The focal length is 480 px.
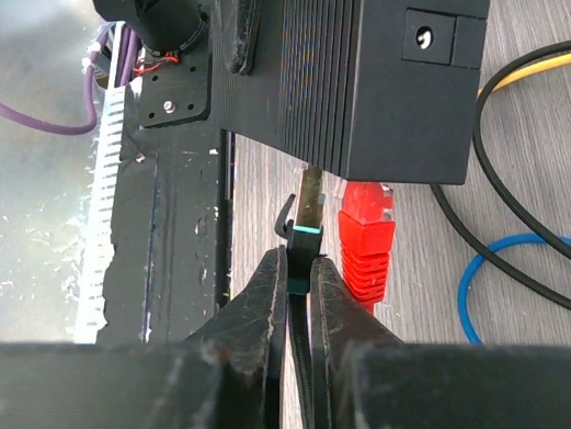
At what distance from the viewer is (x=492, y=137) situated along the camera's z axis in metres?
0.332

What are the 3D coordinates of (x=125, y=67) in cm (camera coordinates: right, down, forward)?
(-16.0, -14.8, 48.2)

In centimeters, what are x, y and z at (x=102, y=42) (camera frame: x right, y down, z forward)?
(-19.0, -17.9, 50.1)

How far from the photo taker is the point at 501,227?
31.1cm

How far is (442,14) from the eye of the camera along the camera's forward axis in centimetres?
8.7

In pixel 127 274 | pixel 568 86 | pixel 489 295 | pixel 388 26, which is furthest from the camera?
pixel 127 274

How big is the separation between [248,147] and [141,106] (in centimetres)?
12.0

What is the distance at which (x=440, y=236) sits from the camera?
324 millimetres

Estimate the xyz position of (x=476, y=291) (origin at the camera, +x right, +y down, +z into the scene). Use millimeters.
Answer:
(125, 50, 305)

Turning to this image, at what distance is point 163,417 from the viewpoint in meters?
0.032

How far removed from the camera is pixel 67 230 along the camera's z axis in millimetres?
437

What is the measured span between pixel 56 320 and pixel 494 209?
0.361 m

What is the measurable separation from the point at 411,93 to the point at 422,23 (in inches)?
0.50

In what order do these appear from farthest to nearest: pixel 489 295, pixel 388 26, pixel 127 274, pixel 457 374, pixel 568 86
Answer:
pixel 127 274 > pixel 568 86 > pixel 489 295 > pixel 388 26 > pixel 457 374

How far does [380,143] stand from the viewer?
9.0cm

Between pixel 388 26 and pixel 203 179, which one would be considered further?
pixel 203 179

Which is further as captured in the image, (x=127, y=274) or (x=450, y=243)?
(x=127, y=274)

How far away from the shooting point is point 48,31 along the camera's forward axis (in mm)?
543

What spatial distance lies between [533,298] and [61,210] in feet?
1.309

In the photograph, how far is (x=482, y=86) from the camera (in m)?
0.349

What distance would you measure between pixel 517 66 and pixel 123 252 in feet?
1.130

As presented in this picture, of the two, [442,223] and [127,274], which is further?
[127,274]

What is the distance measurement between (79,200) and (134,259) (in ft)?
0.299
